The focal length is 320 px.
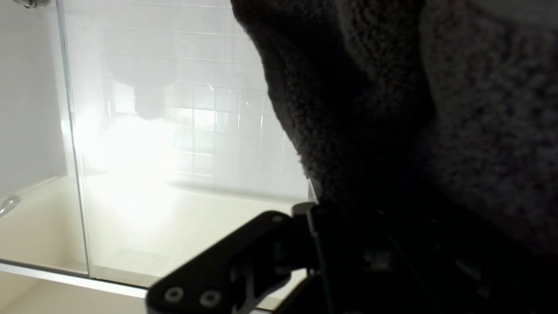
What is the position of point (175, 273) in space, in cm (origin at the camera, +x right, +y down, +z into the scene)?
(-2.9, 3.2, 8.8)

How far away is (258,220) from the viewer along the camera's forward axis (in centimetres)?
11.9

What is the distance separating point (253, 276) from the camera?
0.107 metres

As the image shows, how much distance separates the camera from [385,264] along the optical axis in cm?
10.4

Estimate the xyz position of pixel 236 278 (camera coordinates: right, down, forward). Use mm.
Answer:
(-13, 35, 94)

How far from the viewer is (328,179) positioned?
141 millimetres

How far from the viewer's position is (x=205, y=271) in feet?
0.298

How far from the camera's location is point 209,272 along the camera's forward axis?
0.090 metres

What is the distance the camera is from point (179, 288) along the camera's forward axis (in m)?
0.084

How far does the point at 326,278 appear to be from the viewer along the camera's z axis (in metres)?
0.082

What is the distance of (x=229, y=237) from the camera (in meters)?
0.108
